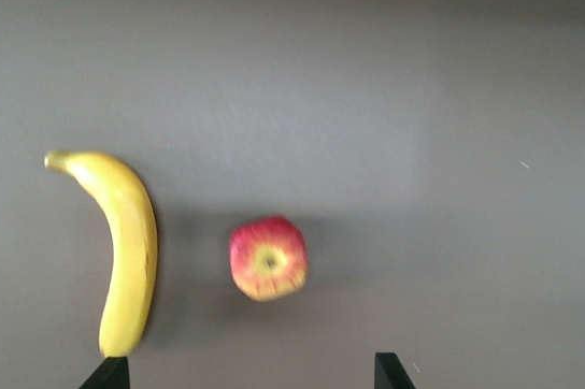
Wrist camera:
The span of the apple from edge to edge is 63 mm.
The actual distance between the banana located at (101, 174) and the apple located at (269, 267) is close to 163 mm.
